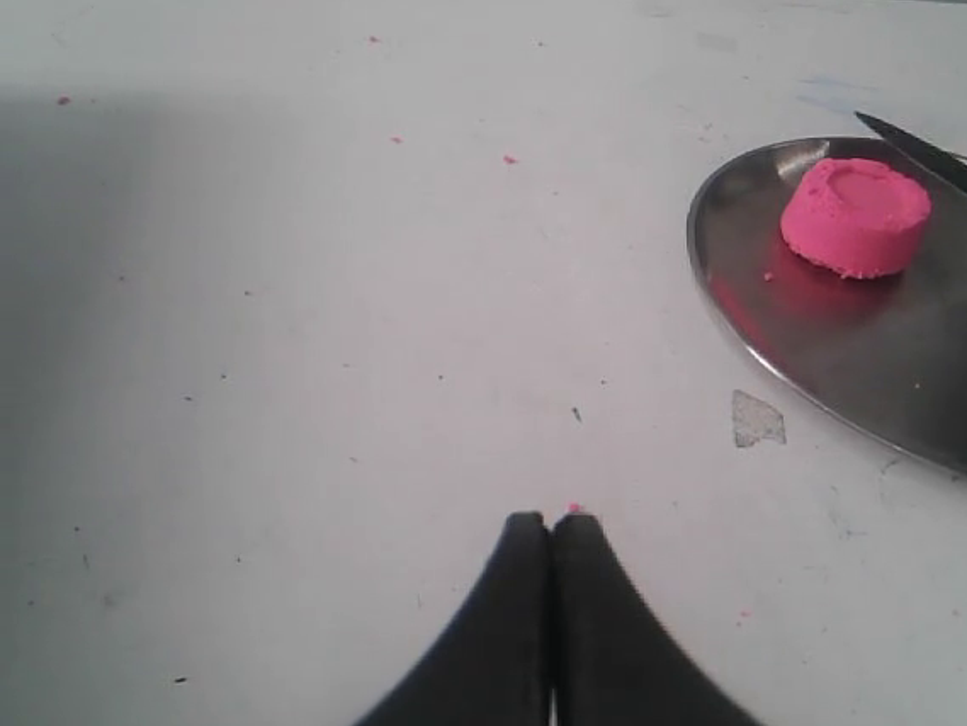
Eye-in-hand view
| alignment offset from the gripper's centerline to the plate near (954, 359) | 18.2 cm right and 6.3 cm down |
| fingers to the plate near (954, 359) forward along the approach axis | 25.0 cm |
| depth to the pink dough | 39.8 cm |
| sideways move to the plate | 18.2 cm right |
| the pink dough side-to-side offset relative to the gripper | 14.7 cm right |
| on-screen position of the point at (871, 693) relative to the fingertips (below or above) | below |
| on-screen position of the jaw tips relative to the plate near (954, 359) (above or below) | below |
